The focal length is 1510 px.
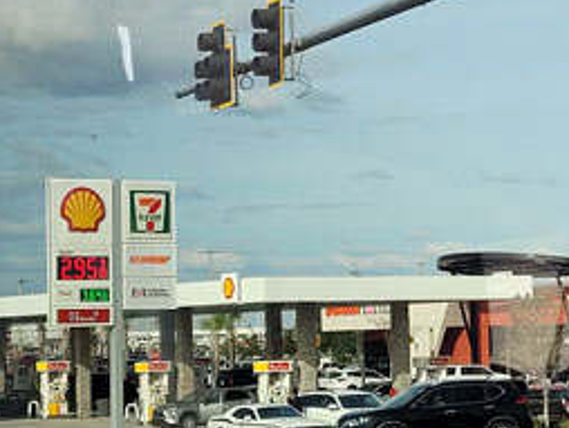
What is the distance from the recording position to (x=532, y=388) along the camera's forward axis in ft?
142

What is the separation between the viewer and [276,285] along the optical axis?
69.4 feet

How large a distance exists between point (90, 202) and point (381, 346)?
23354 millimetres

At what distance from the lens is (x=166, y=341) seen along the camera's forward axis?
61468 mm

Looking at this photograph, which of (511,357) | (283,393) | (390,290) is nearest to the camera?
(390,290)

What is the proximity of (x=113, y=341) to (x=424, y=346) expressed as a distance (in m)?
14.4

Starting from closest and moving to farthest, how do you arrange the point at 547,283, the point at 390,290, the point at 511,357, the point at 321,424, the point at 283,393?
the point at 547,283 → the point at 390,290 → the point at 511,357 → the point at 321,424 → the point at 283,393

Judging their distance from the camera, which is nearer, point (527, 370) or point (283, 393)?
point (527, 370)

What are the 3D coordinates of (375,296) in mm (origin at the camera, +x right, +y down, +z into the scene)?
(1011, 923, 16776)

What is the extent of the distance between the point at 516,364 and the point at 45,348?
141ft

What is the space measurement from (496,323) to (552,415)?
25.0 m

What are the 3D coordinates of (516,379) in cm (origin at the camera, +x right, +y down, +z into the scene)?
(540, 386, 3493)

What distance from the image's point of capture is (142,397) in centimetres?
6010

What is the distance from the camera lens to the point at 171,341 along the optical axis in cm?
6158

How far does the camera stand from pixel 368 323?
25199 millimetres

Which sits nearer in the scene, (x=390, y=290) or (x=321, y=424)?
(x=390, y=290)

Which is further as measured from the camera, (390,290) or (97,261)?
(97,261)

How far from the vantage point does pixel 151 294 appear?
3411 centimetres

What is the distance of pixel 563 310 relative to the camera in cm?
2349

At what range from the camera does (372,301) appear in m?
17.2

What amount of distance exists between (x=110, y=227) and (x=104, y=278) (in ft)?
13.0

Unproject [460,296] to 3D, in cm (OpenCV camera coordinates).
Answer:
(181, 85, 1544)

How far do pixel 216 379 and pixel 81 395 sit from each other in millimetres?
5546
